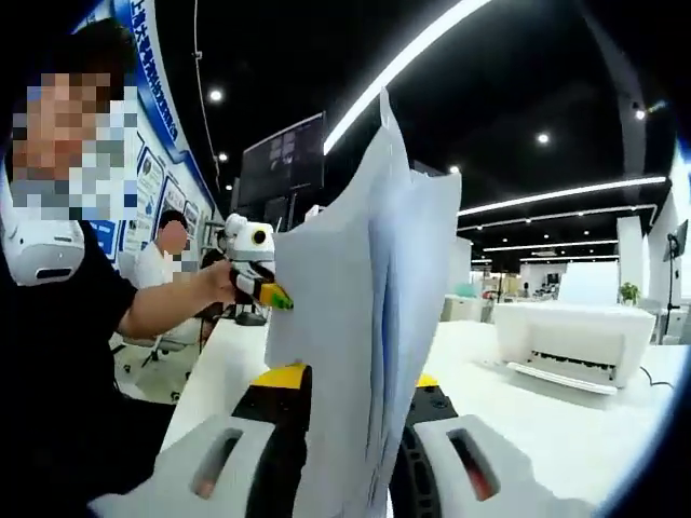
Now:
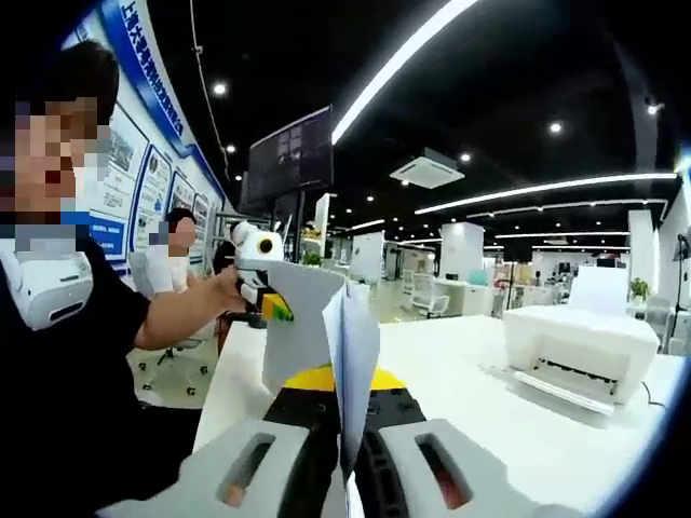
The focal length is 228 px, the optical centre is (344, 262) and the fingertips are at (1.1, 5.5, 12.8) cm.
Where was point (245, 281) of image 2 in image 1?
[241, 271]
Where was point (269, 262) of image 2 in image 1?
[262, 253]
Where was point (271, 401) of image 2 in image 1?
[240, 398]
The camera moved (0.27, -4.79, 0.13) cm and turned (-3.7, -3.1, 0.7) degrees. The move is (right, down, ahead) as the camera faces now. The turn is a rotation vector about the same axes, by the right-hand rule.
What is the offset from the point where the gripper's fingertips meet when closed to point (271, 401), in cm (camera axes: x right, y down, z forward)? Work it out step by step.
In image 1: (240, 398)
Lens distortion: too large to triangulate
Depth by eye ~ 29.4 cm
Right of the camera ~ -11.4 cm
Down from the camera ~ 21.8 cm
Offset = (right, down, depth) - fingertips = (-11.4, 21.8, 29.4) - (1.1, 5.5, 12.8) = (-12.5, 16.3, 16.6) cm
Between the fingers? no
